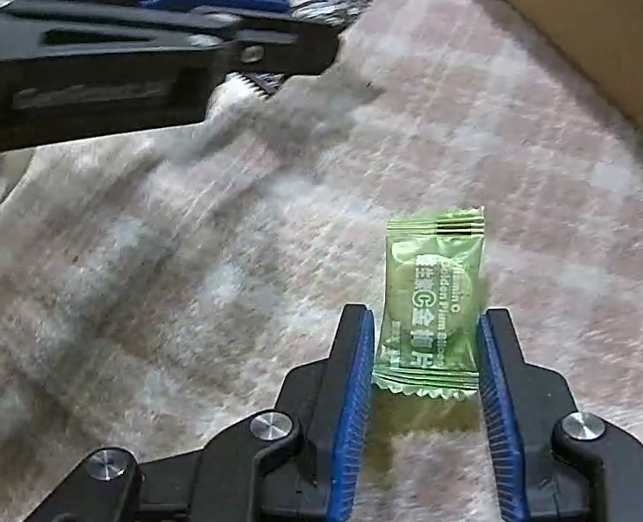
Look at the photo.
Input: What's the range from the camera to the spot at pixel [124, 458]?
a: 0.136 m
b: 0.249 m
c: 0.453 m
d: 0.075 m
Output: d
Input: Say the depth of the spot at pixel [530, 381].
a: 0.189 m
b: 0.129 m
c: 0.060 m
d: 0.088 m
Output: d
Input: please estimate depth for the spot at pixel [260, 190]
a: 0.183 m
b: 0.330 m
Output: a
